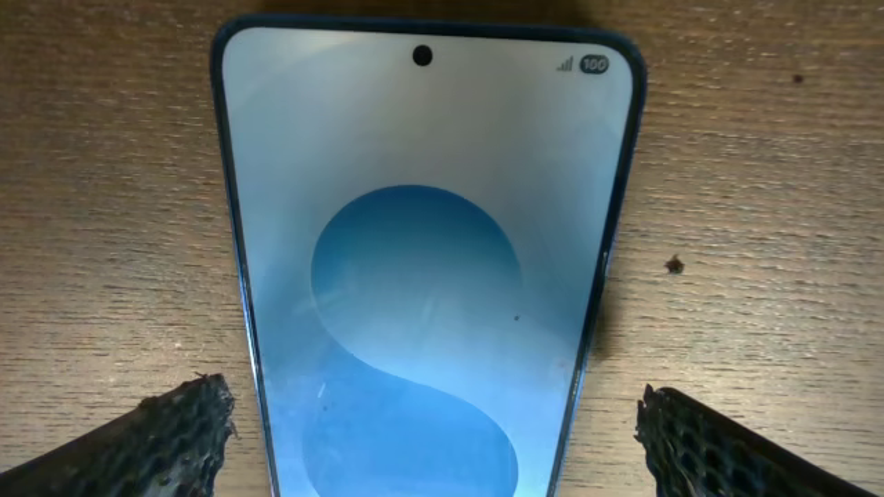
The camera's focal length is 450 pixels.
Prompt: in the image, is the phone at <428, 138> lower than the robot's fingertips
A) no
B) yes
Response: A) no

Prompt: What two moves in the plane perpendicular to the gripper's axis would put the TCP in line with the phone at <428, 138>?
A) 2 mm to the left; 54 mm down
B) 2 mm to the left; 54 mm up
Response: B) 2 mm to the left; 54 mm up

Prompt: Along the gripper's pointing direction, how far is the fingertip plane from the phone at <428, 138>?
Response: 11 mm.

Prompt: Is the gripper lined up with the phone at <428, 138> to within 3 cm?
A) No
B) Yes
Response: A) No

